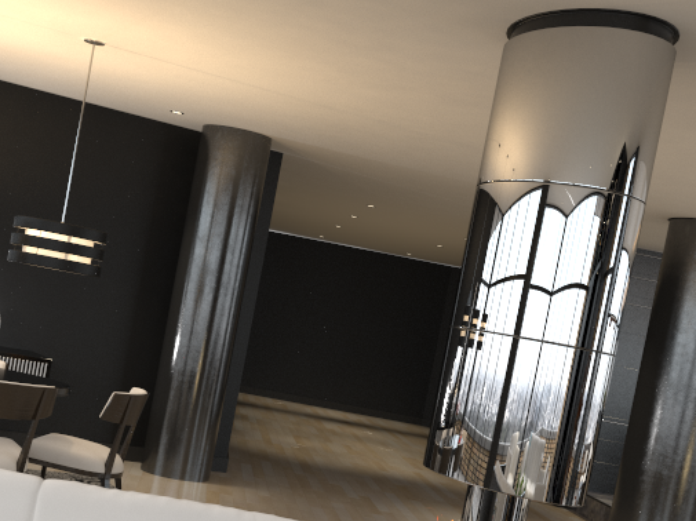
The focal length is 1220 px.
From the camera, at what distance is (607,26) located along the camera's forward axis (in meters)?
4.66

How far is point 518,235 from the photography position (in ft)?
15.5

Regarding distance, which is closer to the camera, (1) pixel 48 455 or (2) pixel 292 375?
(1) pixel 48 455

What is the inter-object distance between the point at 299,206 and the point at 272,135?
213 inches

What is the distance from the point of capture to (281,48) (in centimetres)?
635

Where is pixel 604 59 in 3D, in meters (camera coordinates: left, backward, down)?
(-0.95, -4.62, -0.73)

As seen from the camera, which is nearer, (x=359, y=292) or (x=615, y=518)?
(x=615, y=518)

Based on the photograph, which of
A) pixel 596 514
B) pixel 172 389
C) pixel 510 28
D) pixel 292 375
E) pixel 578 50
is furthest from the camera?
pixel 292 375

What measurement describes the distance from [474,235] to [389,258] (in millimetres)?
15501

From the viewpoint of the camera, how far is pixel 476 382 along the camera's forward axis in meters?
4.74

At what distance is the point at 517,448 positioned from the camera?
4.56m

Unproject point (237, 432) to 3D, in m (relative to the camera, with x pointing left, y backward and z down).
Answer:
(1.25, -13.68, 1.95)

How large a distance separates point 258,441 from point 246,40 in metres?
7.44

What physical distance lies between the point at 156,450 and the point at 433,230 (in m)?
6.35

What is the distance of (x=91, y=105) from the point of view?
953cm

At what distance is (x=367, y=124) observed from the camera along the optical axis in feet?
26.8

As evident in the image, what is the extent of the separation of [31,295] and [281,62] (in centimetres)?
363

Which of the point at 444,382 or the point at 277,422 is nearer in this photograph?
the point at 444,382

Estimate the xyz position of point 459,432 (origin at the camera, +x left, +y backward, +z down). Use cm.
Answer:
(-44, -476, 68)

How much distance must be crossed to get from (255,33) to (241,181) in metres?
3.34

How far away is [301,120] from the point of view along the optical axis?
27.9ft

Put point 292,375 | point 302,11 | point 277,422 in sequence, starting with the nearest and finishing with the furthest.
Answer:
point 302,11
point 277,422
point 292,375

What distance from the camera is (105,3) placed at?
19.9 ft
